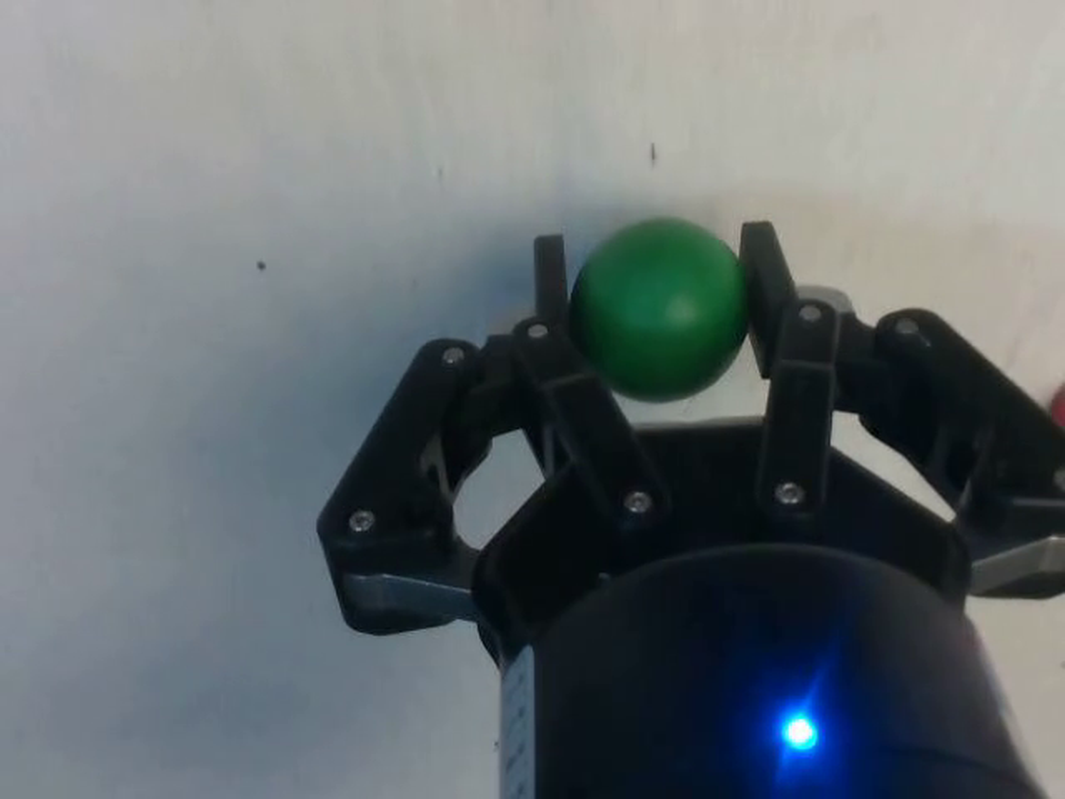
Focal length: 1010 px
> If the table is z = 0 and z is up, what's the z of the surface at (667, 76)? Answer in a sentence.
Its height is 0.0 centimetres.
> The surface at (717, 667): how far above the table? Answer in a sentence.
It's 19.1 centimetres up.
